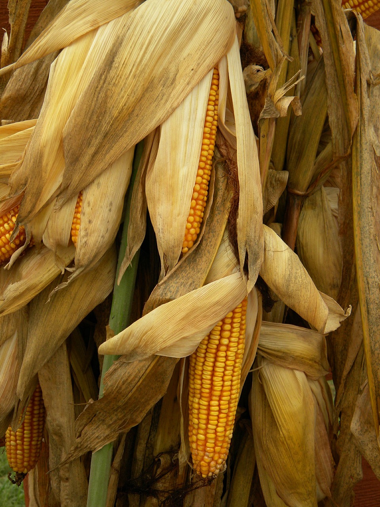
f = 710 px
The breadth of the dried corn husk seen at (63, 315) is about 0.042 metres.
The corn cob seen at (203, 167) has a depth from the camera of 0.569 metres.
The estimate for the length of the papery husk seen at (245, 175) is 0.203 metres.
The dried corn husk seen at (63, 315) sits 0.617 metres from the camera.
